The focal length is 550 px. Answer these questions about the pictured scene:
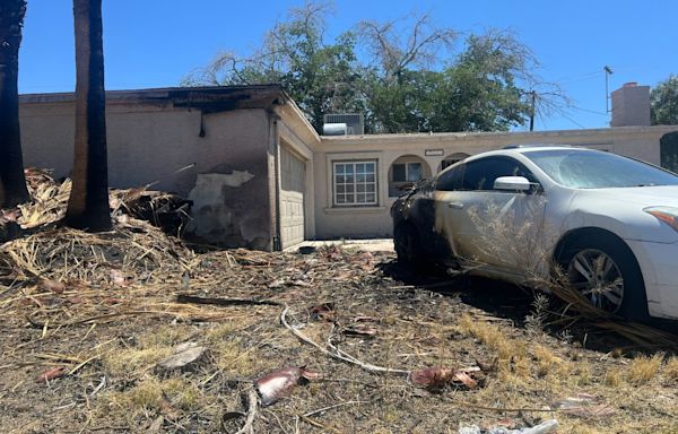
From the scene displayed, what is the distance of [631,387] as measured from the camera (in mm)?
3404

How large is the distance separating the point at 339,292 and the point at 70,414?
3267 millimetres

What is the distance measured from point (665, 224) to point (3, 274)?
21.9 ft

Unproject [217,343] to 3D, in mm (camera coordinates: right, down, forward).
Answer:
(-937, 972, 4207)

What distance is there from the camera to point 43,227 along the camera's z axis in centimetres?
728

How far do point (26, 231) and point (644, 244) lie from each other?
7.08m

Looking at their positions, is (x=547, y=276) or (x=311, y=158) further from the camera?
(x=311, y=158)

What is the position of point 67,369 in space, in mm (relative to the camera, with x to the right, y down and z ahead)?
(-1916, 1071, 3844)

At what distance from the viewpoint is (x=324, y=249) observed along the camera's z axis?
9.48 meters

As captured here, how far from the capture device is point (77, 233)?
23.2 ft

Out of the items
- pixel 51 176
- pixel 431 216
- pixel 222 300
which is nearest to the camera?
pixel 222 300

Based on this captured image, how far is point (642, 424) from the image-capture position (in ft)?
9.60

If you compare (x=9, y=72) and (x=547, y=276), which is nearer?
(x=547, y=276)

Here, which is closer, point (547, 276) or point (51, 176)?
point (547, 276)

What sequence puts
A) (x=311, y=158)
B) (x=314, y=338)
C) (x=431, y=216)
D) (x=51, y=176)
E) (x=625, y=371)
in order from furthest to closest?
1. (x=311, y=158)
2. (x=51, y=176)
3. (x=431, y=216)
4. (x=314, y=338)
5. (x=625, y=371)

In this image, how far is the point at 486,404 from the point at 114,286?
4602 mm

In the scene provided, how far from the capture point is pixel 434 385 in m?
3.40

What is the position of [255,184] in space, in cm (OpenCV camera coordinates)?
(-149, -58, 980)

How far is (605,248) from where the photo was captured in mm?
4336

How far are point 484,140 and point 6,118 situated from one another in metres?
12.4

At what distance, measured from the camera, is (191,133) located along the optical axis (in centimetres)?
1008

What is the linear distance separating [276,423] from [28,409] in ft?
5.07

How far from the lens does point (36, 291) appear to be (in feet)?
19.2
